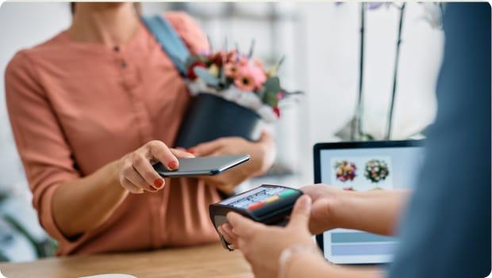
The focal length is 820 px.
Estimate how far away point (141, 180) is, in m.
1.354
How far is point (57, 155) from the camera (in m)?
1.569
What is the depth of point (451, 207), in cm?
93.9
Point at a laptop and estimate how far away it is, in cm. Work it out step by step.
Pixel: (365, 178)
Opposite edges: (346, 262), (378, 142)
Apparent size = √((378 − 346)² + (262 − 142)²) = 124 px
Physical size ≈ 21.6 cm
Depth = focal length × physical size / apparent size = 820 × 21.6 / 124 = 142.8 cm
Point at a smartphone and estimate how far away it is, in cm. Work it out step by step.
Pixel: (202, 165)
Opposite edges: (157, 172), (249, 158)
Apparent size = √((249 − 157)² + (172 − 158)²) = 93 px
Physical size ≈ 14.6 cm
Depth = focal length × physical size / apparent size = 820 × 14.6 / 93 = 128.7 cm
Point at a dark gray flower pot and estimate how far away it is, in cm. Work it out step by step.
Pixel: (216, 121)
Opposite edges: (181, 123), (260, 119)
Apparent size = √((260 − 181)² + (123 − 119)²) = 79 px
Physical size ≈ 15.6 cm
Depth = focal length × physical size / apparent size = 820 × 15.6 / 79 = 161.9 cm
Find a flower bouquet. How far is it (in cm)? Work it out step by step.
Pixel: (228, 97)
Opposite edges: (174, 142), (282, 59)
Apparent size = √((282 − 174)² + (142 − 59)²) = 136 px
Physical size ≈ 26.8 cm
Depth = focal length × physical size / apparent size = 820 × 26.8 / 136 = 161.6 cm
